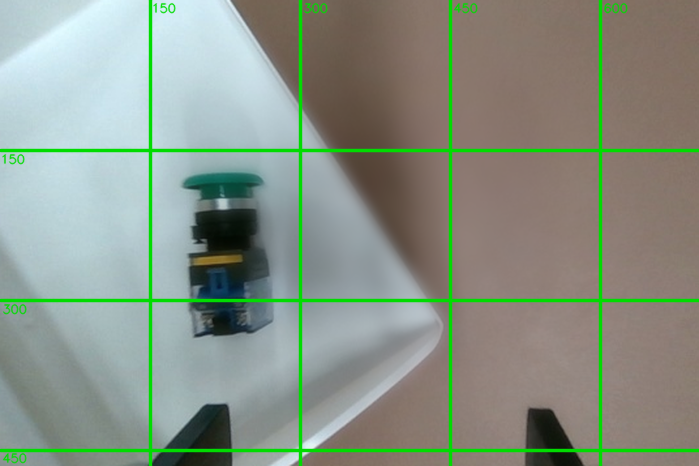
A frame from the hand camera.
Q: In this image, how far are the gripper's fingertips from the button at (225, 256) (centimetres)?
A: Around 11.6cm
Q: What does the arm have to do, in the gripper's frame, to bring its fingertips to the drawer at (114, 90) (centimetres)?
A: Left 15.2cm, up 12.6cm and forward 12.3cm
